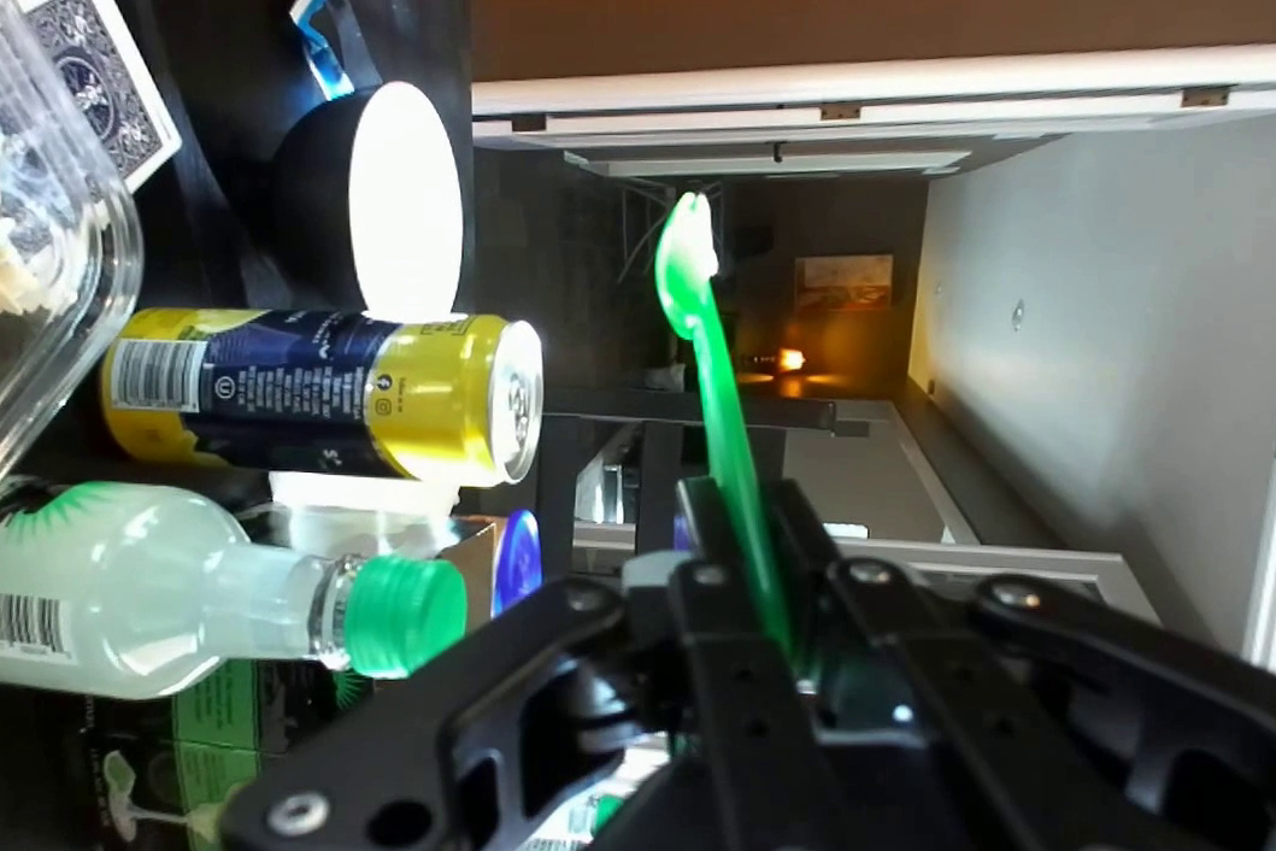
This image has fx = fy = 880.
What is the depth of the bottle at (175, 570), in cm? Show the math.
Real span ≈ 4.5 cm
Endpoints: (158, 695), (186, 491)
Apparent span = sqrt((186 - 158)^2 + (695 - 491)^2) = 206 px
Depth = focal length * real span / apparent span = 880 * 4.5 / 206 = 19.2 cm
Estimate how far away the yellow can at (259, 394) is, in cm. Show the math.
Real span ≈ 14.8 cm
Endpoints: (101, 391), (541, 401)
Apparent span = sqrt((541 - 101)^2 + (401 - 391)^2) = 440 px
Depth = focal length * real span / apparent span = 880 * 14.8 / 440 = 29.6 cm
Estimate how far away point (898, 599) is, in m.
0.121
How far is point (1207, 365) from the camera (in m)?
2.779
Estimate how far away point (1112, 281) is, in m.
3.473
